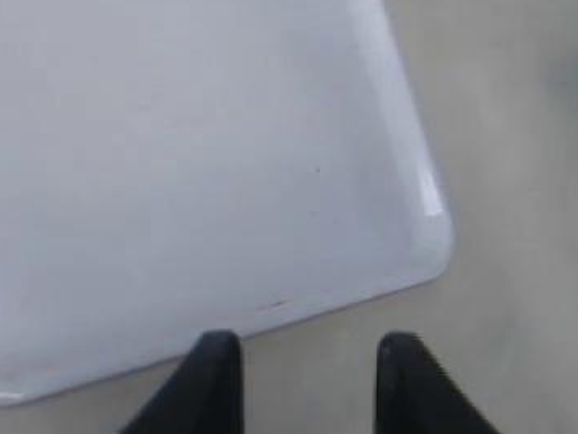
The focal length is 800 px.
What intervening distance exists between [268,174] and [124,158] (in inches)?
2.69

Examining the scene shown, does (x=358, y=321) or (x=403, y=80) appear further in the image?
(x=403, y=80)

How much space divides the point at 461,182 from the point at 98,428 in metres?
0.246

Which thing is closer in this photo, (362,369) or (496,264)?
(362,369)

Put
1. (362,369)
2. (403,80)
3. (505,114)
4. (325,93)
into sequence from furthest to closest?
(505,114) > (403,80) > (325,93) > (362,369)

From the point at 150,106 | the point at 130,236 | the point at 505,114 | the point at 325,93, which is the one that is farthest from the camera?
the point at 505,114

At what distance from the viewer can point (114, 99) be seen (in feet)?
0.974

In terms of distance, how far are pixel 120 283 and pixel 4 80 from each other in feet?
0.259

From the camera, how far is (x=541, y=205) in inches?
18.81

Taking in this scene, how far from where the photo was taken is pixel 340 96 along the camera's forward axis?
1.254ft

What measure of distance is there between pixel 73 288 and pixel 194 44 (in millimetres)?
120

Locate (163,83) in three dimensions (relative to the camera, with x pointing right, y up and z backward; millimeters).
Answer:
(-50, 53, -315)

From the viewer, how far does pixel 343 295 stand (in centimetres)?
33.8

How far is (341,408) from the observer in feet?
1.079

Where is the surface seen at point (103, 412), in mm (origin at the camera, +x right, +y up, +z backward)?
(-59, -62, -262)

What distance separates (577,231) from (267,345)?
0.265 meters

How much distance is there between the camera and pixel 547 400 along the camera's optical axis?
423mm

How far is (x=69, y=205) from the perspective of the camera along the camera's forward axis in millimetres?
273

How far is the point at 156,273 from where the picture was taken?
11.33 inches

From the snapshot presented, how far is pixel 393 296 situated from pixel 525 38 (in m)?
0.249

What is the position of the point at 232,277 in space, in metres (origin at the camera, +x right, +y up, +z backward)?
(-0.022, -0.023, -0.310)

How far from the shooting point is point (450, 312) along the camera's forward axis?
1.288 ft

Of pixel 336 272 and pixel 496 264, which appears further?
pixel 496 264
